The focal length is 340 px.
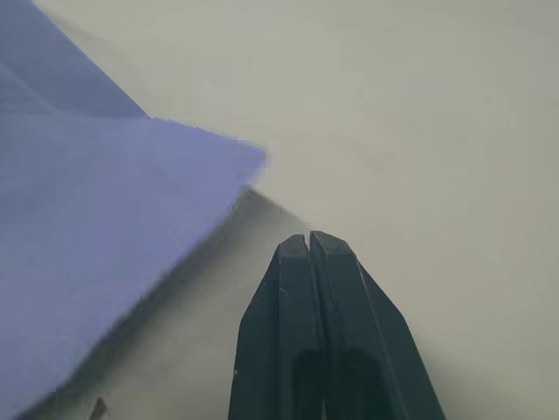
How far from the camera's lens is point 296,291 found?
0.220 feet

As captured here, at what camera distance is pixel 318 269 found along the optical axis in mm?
74

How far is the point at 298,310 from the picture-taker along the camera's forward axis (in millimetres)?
64

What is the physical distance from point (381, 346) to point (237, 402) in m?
0.03

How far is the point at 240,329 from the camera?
0.07 meters

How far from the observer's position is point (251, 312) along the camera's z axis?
6.8 cm

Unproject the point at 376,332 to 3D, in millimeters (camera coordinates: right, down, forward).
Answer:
(17, 22, 60)

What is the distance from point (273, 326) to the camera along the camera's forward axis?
0.206 feet

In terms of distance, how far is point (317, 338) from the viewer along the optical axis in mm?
60

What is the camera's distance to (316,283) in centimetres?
7.1

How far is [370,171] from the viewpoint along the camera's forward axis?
0.429 feet

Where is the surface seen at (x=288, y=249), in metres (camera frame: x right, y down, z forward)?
(0.002, 0.010, 0.080)

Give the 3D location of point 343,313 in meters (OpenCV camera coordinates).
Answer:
(0.012, 0.019, 0.062)
